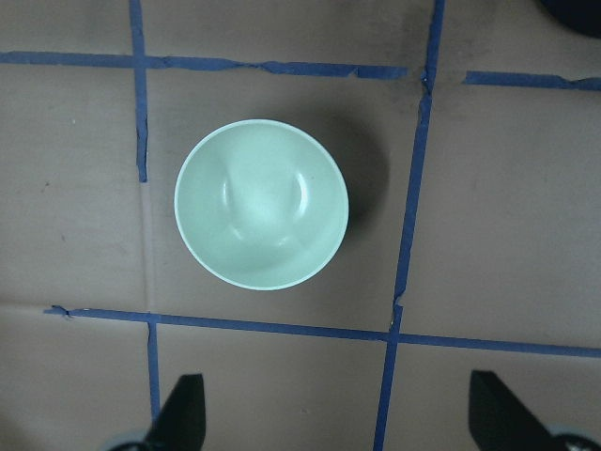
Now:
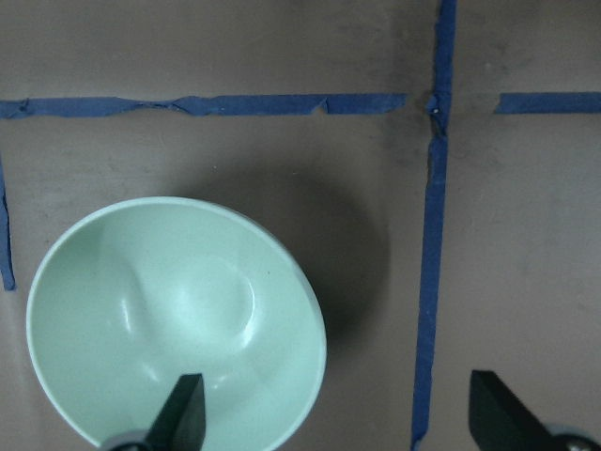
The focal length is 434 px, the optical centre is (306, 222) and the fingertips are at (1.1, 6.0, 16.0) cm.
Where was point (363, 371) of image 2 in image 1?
[366, 248]
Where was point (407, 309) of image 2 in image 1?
[397, 208]
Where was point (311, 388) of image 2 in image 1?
[335, 245]
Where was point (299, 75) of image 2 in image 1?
[342, 52]
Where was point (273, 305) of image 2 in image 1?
[315, 197]
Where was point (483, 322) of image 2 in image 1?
[445, 220]
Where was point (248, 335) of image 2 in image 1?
[296, 217]
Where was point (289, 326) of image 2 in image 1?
[324, 209]
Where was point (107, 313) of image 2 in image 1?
[214, 194]
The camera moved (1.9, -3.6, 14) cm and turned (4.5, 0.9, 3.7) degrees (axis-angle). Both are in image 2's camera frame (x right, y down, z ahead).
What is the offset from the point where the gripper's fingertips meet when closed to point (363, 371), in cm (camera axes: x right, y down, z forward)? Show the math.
Match in image 1: (366, 248)
Lens distortion: small
With the camera's turn undone = (366, 248) rotated by (-4.5, -0.9, -3.7) degrees = (362, 279)
Disparity in y = 279 − 371 = -92 px
Pixels from centre = 279 − 222 = 57 px
Depth = (focal length × move down − pixels from centre × move ahead) / disparity = (434 × (-3.6) − 57 × 14) / (-92) = (-1562.4 − 798) / (-92) = -2360.4 / (-92) = 25.7 cm
Right of the camera = (x − centre x) × depth / focal length = (363 − 306) × 25.7 / 434 = 3.4 cm
Down from the camera = (y − centre y) × depth / focal length = (371 − 222) × 25.7 / 434 = 8.8 cm
From the fingertips = (right, down, depth) − fingertips = (3.4, 8.8, 25.7) − (1.1, 6.0, 16.0) = (2.3, 2.8, 9.7) cm
Between the fingers? no
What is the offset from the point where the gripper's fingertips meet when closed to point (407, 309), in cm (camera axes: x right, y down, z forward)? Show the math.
Match in image 1: (397, 208)
Lens distortion: small
With the camera's turn undone = (397, 208) rotated by (-4.5, -0.9, -3.7) degrees = (390, 236)
Disparity in y = 236 − 309 = -73 px
Pixels from centre = 236 − 222 = 14 px
Depth = (focal length × move down − pixels from centre × move ahead) / disparity = (434 × (-3.6) − 14 × 14) / (-73) = (-1562.4 − 196) / (-73) = -1758.4 / (-73) = 24.1 cm
Right of the camera = (x − centre x) × depth / focal length = (407 − 306) × 24.1 / 434 = 5.6 cm
Down from the camera = (y − centre y) × depth / focal length = (309 − 222) × 24.1 / 434 = 4.8 cm
From the fingertips = (right, down, depth) − fingertips = (5.6, 4.8, 24.1) − (1.1, 6.0, 16.0) = (4.5, -1.2, 8.1) cm
Between the fingers? no
